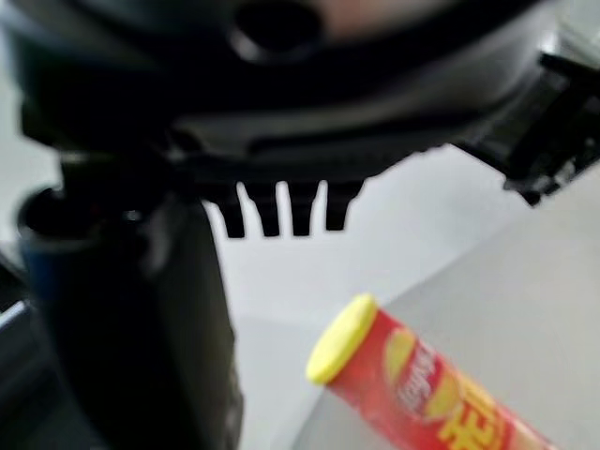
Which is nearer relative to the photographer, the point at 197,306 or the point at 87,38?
the point at 87,38

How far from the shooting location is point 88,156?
0.050 m

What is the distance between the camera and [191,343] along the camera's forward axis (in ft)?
0.198

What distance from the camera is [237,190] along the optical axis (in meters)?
0.122

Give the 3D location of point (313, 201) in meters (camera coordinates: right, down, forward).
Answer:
(0.007, -0.017, 0.144)

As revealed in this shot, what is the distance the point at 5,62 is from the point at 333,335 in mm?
146

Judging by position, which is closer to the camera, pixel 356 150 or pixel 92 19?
pixel 92 19

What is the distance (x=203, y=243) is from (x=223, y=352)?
29 millimetres

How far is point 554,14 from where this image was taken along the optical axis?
0.047 m

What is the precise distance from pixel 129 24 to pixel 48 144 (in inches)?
1.14

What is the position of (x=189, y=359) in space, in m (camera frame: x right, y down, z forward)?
(-0.023, 0.026, 0.060)

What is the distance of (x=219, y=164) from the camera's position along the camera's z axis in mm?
62

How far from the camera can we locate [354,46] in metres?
0.043

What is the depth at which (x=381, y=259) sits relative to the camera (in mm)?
826

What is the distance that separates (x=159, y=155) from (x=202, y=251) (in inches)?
0.85

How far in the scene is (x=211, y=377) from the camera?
0.219 ft

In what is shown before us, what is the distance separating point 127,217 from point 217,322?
0.032 m

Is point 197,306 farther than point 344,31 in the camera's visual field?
Yes

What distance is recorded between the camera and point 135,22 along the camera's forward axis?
39mm

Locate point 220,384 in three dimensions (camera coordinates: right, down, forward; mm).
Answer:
(-19, 37, 70)
